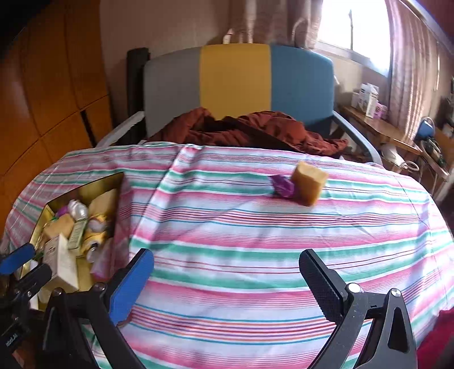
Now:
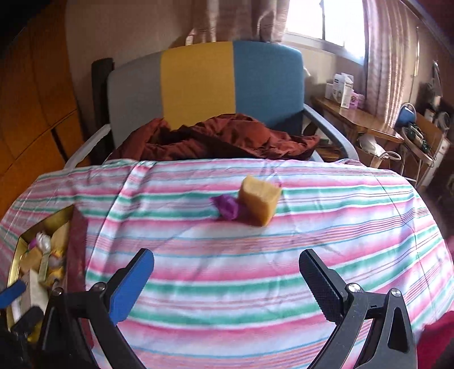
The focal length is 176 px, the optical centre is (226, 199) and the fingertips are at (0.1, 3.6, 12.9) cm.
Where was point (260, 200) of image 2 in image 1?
[313, 180]
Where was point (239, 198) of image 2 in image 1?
[293, 180]
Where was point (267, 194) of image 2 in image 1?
[318, 177]
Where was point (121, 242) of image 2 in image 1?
[173, 212]
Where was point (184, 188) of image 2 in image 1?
[237, 169]
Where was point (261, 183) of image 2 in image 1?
[312, 168]
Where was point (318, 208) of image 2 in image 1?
[353, 198]
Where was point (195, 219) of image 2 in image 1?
[251, 195]
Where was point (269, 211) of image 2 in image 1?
[318, 192]
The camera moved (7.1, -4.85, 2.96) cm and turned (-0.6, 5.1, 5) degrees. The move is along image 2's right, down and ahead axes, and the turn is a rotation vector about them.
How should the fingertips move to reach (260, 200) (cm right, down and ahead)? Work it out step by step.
Same point in image 1: (313, 180)
Lens distortion: too large to triangulate
Estimated depth ≈ 26.1 cm
Right of the camera ≈ 5.2 cm
Down from the camera ≈ 0.2 cm
From the fingertips = (right, down, depth) - fingertips = (5.2, 0.2, 26.1) - (0.1, 3.6, 12.9) = (5.1, -3.4, 13.2) cm
Between the fingers? no
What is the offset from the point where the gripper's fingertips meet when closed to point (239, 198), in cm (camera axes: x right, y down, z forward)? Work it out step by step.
Same point in image 1: (293, 180)
Lens distortion: too large to triangulate
Estimated depth ≈ 29.3 cm
Right of the camera ≈ 2.3 cm
Down from the camera ≈ 0.0 cm
From the fingertips = (right, down, depth) - fingertips = (2.3, 0.0, 29.3) - (0.1, 3.6, 12.9) = (2.2, -3.6, 16.4) cm
Between the fingers? no
